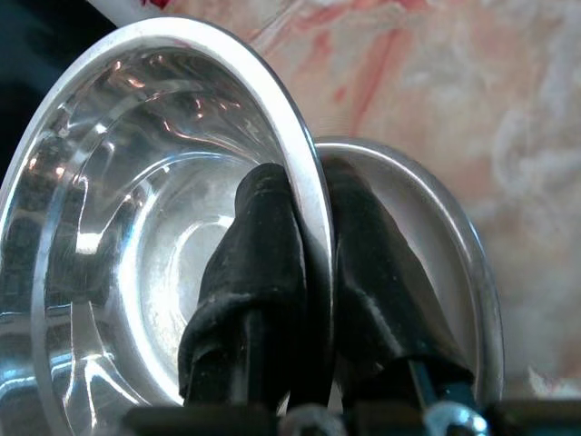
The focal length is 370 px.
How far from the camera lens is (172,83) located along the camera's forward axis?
4.56 inches

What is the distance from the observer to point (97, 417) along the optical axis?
13.6 centimetres

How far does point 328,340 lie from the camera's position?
0.061 metres

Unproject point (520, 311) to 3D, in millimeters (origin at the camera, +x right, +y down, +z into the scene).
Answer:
(84, 35, 130)

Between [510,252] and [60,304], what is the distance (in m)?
0.181

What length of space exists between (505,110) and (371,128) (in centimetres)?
7.2

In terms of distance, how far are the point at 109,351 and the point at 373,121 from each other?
0.608 ft

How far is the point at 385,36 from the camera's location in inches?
10.12

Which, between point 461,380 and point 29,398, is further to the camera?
point 29,398

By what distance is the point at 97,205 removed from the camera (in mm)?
149

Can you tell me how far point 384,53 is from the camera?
0.250 m

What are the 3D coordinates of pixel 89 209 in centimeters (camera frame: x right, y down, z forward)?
(-8.0, -0.2, 14.9)

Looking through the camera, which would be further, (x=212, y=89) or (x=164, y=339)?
(x=164, y=339)

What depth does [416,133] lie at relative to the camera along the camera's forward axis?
0.200 meters

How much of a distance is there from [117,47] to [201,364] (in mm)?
91

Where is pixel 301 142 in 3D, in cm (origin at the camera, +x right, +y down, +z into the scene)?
(0.3, -1.3, 6.8)

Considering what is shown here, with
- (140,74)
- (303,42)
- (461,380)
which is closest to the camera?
(461,380)

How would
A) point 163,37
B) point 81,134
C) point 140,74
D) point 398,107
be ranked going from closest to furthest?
point 163,37, point 140,74, point 81,134, point 398,107

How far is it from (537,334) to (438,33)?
0.188 metres

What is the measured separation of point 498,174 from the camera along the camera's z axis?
0.530ft

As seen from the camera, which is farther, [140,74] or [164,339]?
[164,339]

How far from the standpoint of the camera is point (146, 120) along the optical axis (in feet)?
0.435

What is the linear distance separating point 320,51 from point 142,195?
20.8 centimetres
